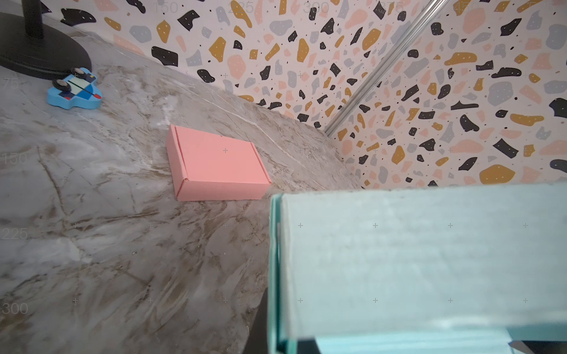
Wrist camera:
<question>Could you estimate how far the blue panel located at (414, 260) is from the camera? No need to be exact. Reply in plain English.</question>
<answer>In this image, the depth of the blue panel located at (414, 260) is roughly 52 millimeters.</answer>
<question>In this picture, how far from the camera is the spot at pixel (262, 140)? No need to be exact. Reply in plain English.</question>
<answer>From the lens, the spot at pixel (262, 140) is about 520 millimeters away.</answer>
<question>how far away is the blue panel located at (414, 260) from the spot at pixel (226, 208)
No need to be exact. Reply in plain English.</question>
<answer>The straight-line distance between the spot at pixel (226, 208) and the blue panel located at (414, 260) is 297 millimeters.</answer>
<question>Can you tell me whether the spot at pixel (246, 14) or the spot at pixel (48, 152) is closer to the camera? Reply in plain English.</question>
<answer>In this photo, of the spot at pixel (246, 14) and the spot at pixel (48, 152), the one closer to the camera is the spot at pixel (48, 152).</answer>
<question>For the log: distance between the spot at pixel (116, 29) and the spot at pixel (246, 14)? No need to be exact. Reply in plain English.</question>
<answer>Straight-line distance, the spot at pixel (116, 29) to the spot at pixel (246, 14): 282 millimeters.</answer>
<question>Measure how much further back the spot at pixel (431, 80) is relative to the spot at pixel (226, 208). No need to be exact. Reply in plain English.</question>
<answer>In this image, the spot at pixel (431, 80) is behind the spot at pixel (226, 208) by roughly 354 millimeters.</answer>
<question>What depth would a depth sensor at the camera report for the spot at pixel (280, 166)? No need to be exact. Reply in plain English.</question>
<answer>From where the picture was taken, the spot at pixel (280, 166) is about 495 millimeters away.</answer>
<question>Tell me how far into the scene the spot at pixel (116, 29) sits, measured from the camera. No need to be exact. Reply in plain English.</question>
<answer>The z-distance from the camera to the spot at pixel (116, 29) is 416 millimeters.</answer>
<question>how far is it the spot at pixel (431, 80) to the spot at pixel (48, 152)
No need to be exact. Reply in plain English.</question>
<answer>A straight line from the spot at pixel (431, 80) to the spot at pixel (48, 152) would be 946 millimeters long.</answer>
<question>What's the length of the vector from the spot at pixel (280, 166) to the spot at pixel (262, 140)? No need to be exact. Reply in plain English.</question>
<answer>The spot at pixel (280, 166) and the spot at pixel (262, 140) are 85 millimeters apart.</answer>
